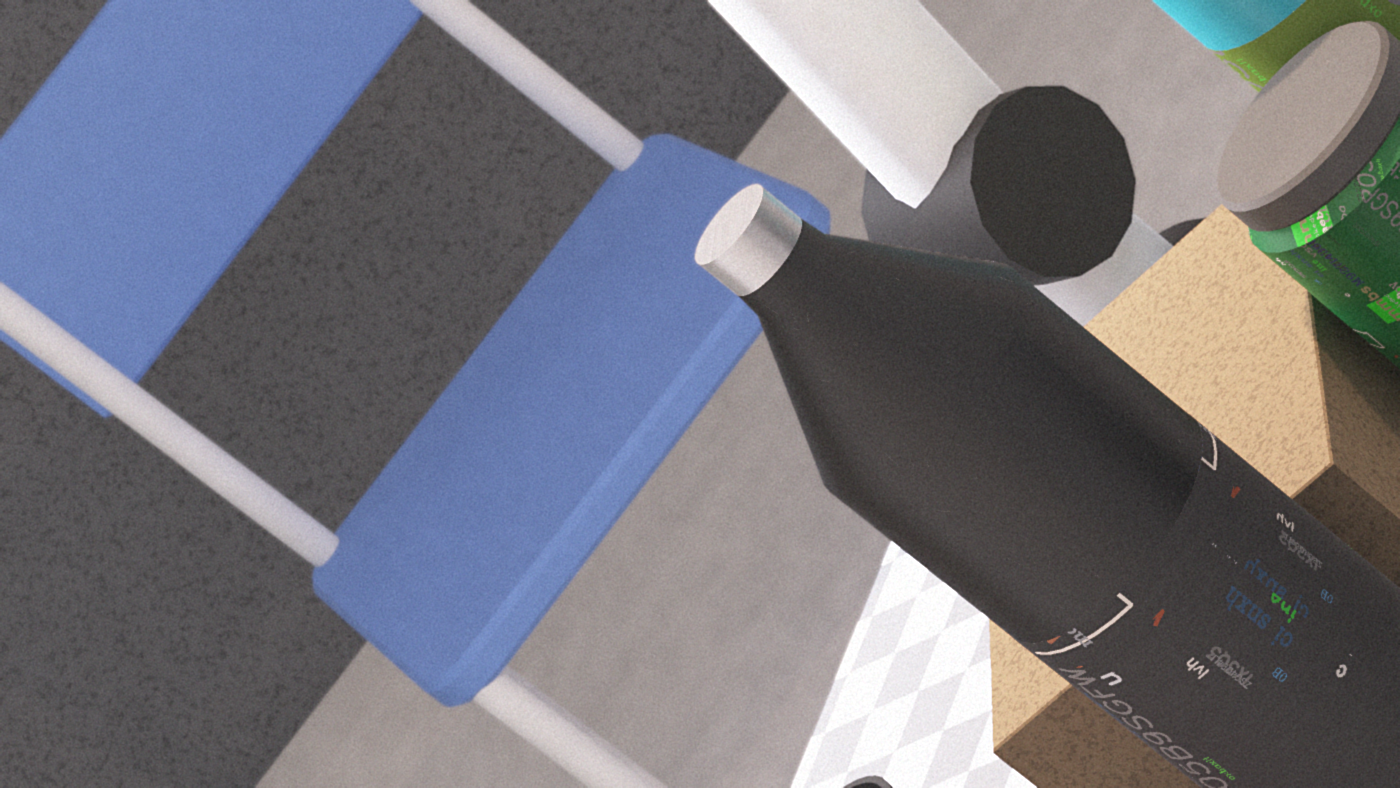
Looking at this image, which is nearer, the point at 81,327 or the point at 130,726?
the point at 81,327

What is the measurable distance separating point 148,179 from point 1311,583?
2.398m

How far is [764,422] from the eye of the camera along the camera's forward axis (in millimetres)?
4805

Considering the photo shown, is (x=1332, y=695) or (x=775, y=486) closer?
(x=1332, y=695)

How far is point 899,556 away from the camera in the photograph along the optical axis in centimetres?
214.7

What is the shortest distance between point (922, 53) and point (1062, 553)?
16.19 inches

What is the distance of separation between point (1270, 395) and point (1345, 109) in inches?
4.08

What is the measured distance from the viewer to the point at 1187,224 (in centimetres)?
203.7

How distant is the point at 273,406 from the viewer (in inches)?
205.25

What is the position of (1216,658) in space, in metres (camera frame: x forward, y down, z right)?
(1.604, 0.080, 0.157)

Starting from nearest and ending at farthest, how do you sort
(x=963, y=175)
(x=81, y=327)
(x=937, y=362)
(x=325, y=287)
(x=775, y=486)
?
1. (x=937, y=362)
2. (x=963, y=175)
3. (x=81, y=327)
4. (x=775, y=486)
5. (x=325, y=287)

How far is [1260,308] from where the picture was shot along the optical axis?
1.798m

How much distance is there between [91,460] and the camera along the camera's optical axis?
5168 millimetres

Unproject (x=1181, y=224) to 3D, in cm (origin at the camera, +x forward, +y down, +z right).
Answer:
(204.1, -6.5, 18.6)

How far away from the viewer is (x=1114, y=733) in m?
1.743

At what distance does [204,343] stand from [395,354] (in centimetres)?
19.3

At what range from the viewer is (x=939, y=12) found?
5116 millimetres
